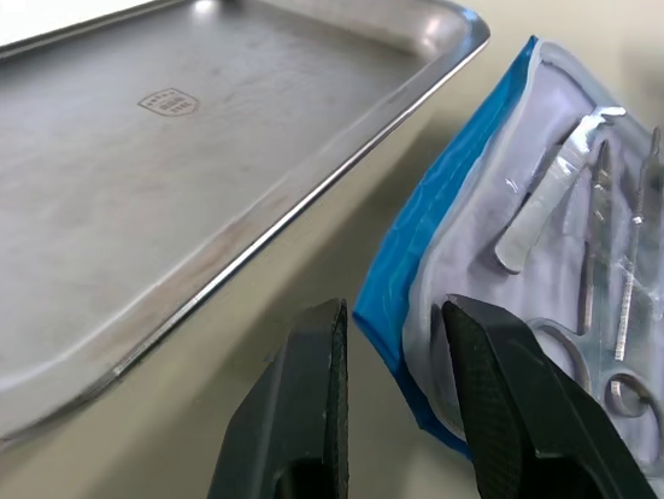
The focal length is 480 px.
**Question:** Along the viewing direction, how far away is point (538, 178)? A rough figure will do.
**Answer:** roughly 0.13 meters

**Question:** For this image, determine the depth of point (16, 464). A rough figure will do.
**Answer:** roughly 0.10 meters

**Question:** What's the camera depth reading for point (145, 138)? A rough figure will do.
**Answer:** roughly 0.19 meters

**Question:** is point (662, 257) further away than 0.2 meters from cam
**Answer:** no

